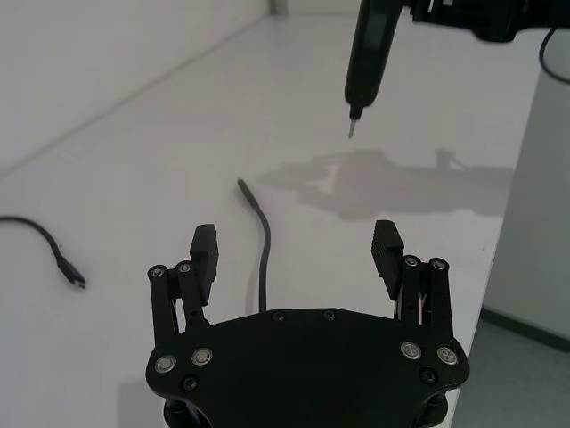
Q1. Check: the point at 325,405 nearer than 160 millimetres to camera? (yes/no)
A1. Yes

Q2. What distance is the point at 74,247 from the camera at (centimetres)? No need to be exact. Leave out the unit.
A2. 30

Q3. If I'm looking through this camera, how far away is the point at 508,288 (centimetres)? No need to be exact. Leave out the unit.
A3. 88

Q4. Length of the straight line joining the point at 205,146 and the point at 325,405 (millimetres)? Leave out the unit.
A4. 344

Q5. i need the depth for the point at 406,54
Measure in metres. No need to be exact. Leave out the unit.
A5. 0.49

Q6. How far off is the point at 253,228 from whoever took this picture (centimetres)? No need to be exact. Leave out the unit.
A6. 29

